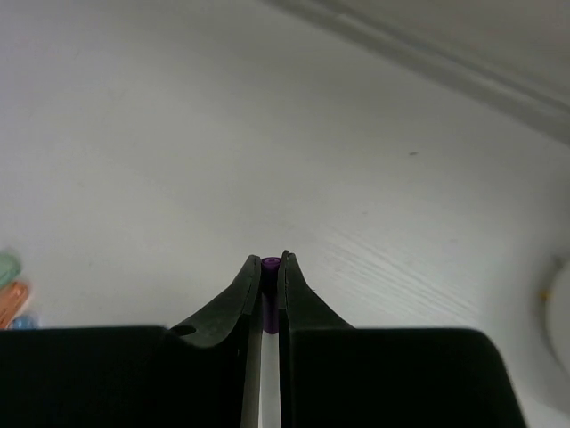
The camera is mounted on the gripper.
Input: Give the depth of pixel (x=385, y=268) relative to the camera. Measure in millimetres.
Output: around 326 millimetres
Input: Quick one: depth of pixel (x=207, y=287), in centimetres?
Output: around 32 centimetres
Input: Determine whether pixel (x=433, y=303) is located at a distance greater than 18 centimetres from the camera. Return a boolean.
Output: true
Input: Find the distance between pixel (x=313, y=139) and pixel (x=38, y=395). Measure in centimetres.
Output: around 34 centimetres
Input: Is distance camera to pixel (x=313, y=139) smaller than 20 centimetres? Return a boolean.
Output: false
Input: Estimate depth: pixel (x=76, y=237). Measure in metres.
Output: around 0.34 metres
